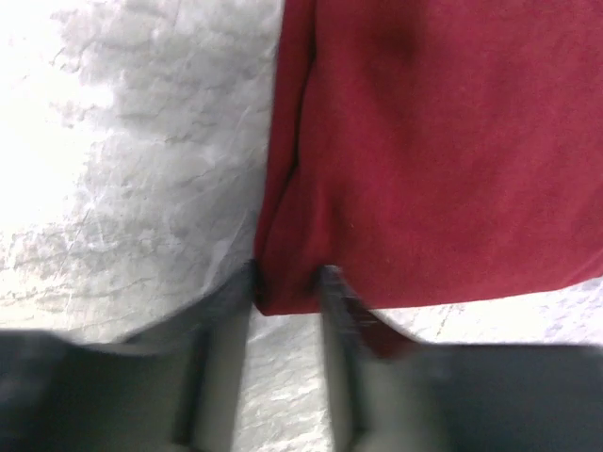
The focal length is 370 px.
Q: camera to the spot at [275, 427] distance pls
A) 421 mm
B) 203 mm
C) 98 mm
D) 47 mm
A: B
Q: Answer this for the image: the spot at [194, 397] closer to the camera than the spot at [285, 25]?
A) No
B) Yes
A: B
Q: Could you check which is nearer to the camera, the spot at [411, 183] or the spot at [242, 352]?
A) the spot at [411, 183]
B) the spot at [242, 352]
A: B
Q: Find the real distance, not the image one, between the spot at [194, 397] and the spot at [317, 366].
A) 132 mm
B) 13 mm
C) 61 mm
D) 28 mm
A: A
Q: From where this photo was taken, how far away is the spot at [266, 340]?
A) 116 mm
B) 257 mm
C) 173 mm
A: C
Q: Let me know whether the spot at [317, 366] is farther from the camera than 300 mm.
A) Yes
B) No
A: B
